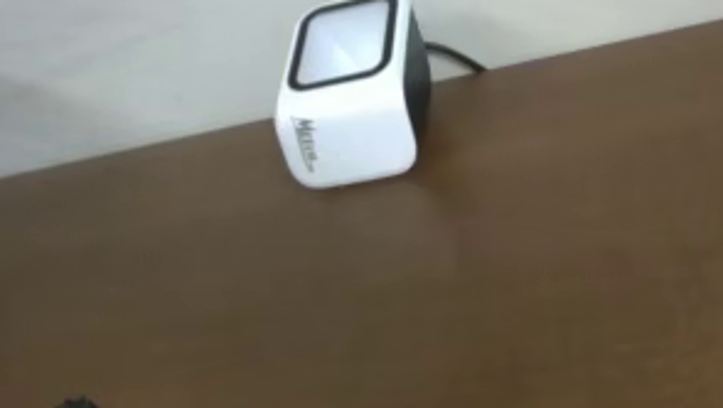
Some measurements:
### Can you tell how far the spot at (618, 178) is from the camera? Answer in cm. Number only.
43.4

### From this vantage point, how far off is the spot at (406, 60)? Answer in cm. Number only.
52.8

### Estimate depth: the spot at (229, 25). Answer in cm. Number only.
65.3

### Quick one: depth of the spot at (694, 323)? Answer in cm. Number only.
32.5

